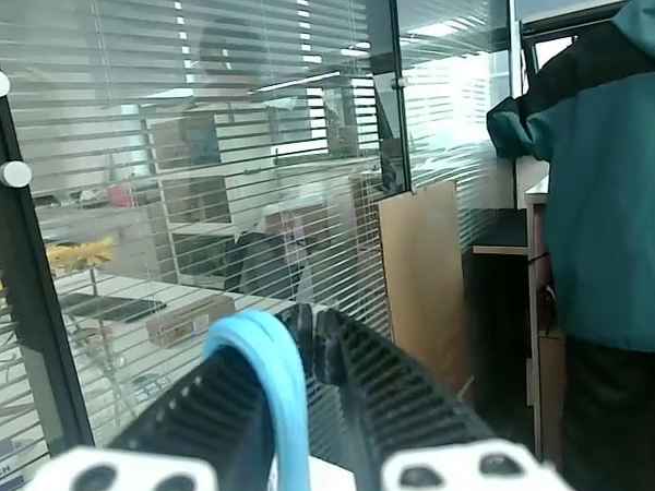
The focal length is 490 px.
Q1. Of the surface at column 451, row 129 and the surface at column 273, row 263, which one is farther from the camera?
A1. surface at column 451, row 129

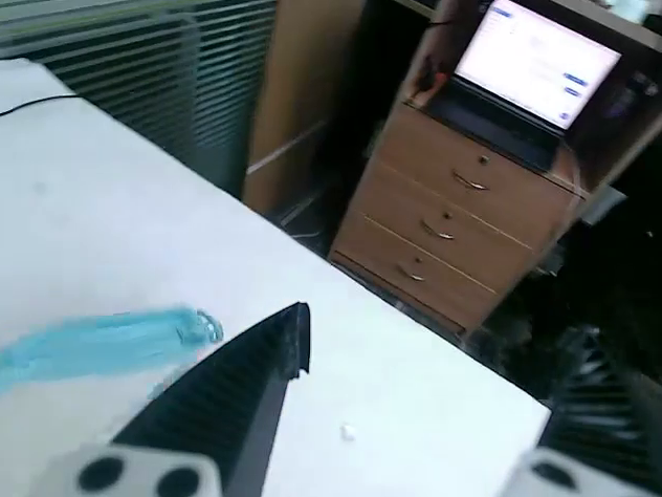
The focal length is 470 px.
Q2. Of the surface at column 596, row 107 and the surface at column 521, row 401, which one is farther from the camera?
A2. surface at column 596, row 107

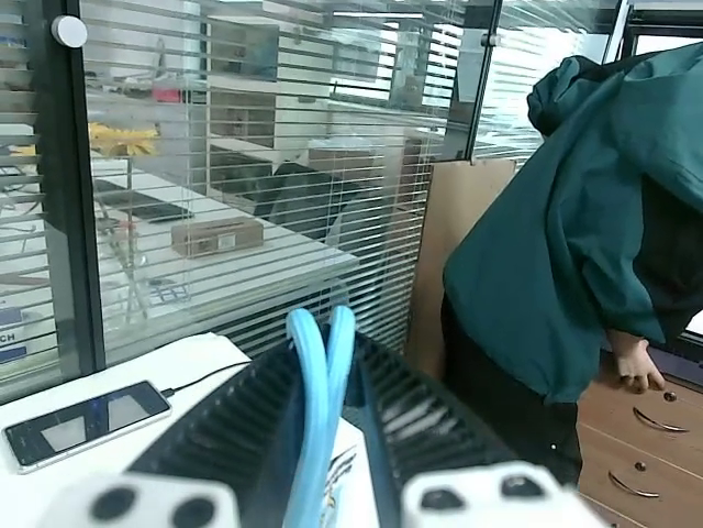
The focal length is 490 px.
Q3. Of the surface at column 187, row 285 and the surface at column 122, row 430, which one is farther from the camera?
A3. surface at column 187, row 285

